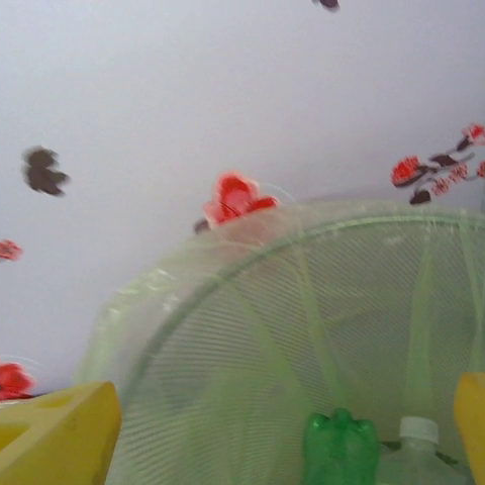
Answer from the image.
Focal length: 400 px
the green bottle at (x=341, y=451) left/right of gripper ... Right
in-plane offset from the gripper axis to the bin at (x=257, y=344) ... Left: 1.6cm and down: 9.8cm
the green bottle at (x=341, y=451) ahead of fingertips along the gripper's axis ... 13.0cm
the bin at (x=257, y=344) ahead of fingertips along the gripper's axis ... 14.0cm
